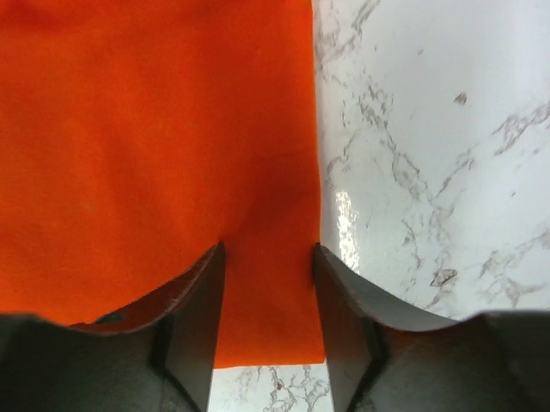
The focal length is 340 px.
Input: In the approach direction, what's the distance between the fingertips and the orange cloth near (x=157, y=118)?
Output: 3.8 cm
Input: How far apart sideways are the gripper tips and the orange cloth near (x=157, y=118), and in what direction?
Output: 4.6 cm to the left
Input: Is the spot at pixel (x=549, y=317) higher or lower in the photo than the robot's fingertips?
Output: lower
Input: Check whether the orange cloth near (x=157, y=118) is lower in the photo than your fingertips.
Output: no
